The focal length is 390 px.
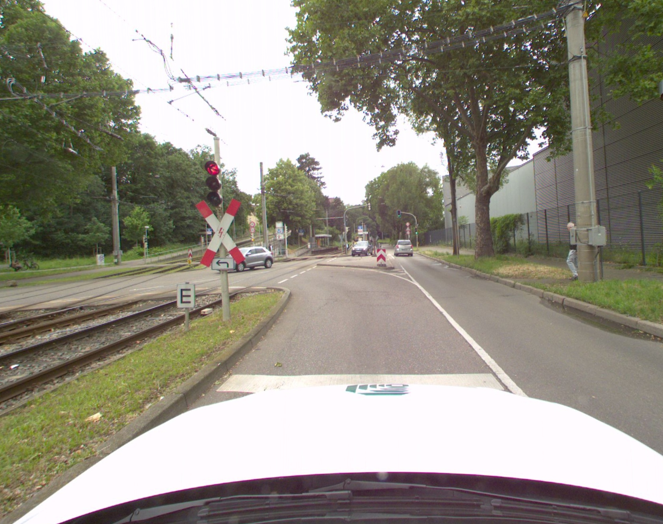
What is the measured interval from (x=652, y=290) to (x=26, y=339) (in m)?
13.1

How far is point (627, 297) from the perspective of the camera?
287 inches

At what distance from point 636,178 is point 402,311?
15253 millimetres

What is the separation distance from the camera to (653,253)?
1159cm

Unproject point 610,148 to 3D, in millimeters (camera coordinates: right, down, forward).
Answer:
(13969, -5573, 17617)

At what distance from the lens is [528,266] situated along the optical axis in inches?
581

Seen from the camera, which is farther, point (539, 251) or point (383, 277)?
point (539, 251)

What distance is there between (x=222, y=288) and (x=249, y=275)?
21.4 feet

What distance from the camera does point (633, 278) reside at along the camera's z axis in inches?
413

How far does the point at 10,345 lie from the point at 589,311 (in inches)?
469

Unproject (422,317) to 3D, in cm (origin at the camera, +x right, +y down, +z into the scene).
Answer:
(183, 107, 754)

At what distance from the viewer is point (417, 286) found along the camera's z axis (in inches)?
503

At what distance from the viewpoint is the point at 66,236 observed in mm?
53962

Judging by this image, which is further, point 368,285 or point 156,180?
point 156,180

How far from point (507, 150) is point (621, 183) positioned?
21.1 feet

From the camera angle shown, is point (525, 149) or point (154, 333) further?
point (525, 149)

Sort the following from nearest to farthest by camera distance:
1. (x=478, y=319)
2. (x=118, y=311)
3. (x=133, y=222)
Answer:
(x=478, y=319), (x=118, y=311), (x=133, y=222)

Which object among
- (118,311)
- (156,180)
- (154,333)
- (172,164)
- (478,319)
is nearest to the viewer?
(478,319)

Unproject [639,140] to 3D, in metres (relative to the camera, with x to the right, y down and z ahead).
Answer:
(13.75, -5.33, 15.52)

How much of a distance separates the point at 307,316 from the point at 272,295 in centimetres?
339

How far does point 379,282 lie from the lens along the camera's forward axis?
571 inches

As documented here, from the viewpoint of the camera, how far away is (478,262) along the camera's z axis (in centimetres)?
1769

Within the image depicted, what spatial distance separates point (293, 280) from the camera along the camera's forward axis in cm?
1617
